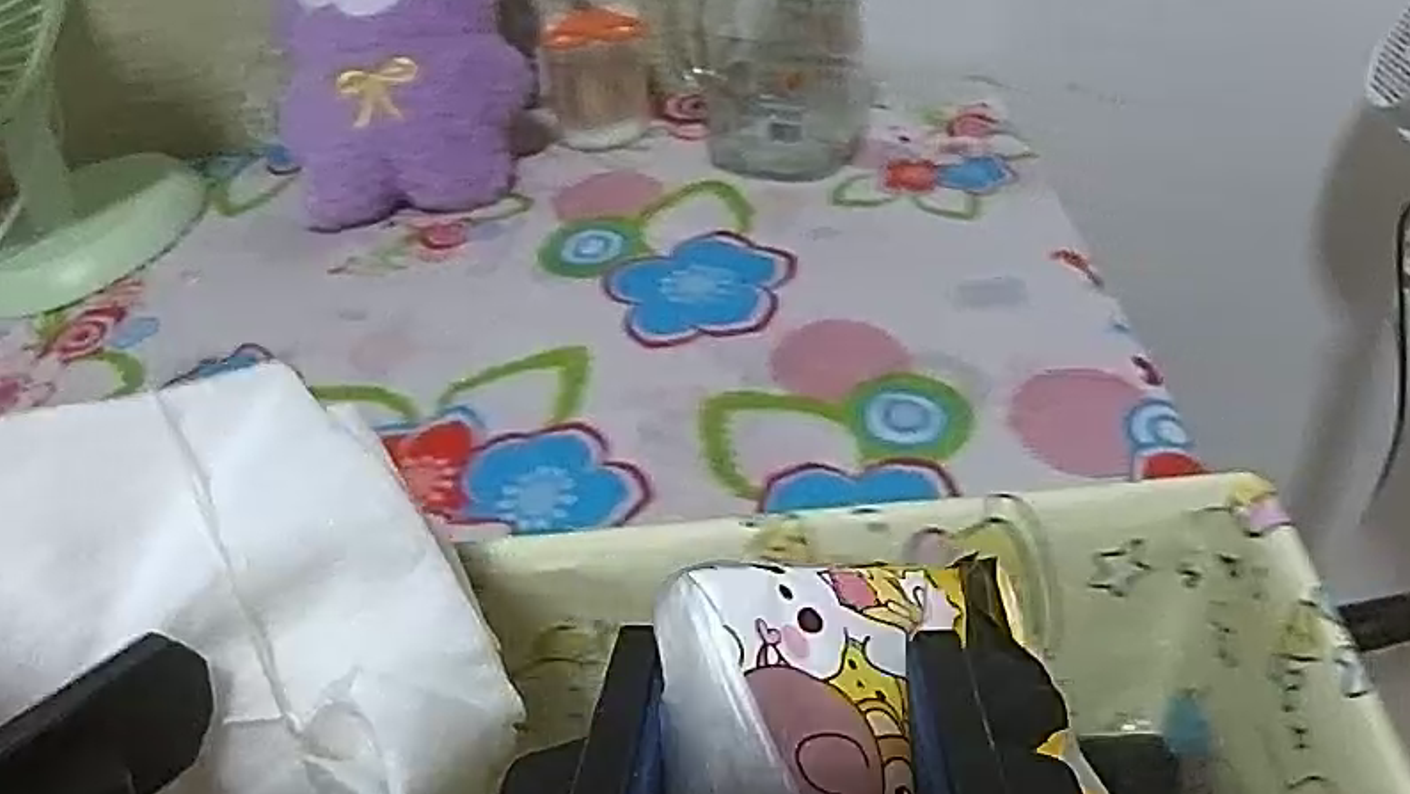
- The purple plush toy doesn't move. Which way, right or left, does the open bin at pixel (1259, 682) need to travel in the image to reach it?
- Left.
- Using the wrist camera's axes, express the position of the small orange-lidded jar at pixel (597, 79) relative to the cartoon-printed tissue pack at pixel (807, 771) as left/right, up/down and forward/back distances. Answer in centimetres.
- Left by 10.6 centimetres / up by 20.6 centimetres / forward by 48.4 centimetres.
- Answer down or up: on screen, which way is the purple plush toy from the open bin at pixel (1259, 682)?
- Up.
- Against the purple plush toy as a reference, what is the depth of the cartoon-printed tissue pack relative to the camera? Answer farther or closer.
- Closer.
